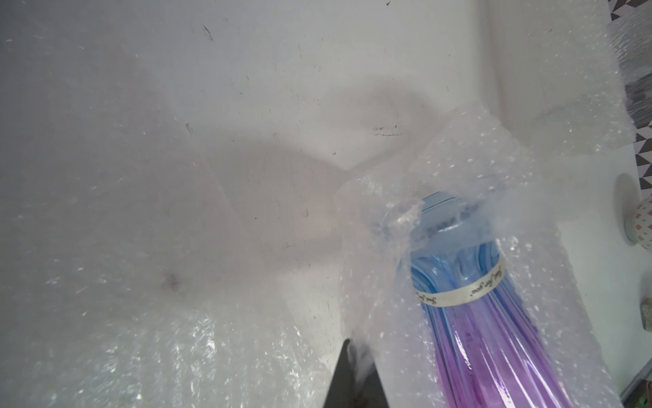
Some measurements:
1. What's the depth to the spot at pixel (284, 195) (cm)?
17.3
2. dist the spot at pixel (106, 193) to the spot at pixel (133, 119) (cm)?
4.5
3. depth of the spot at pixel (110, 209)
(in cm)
13.3
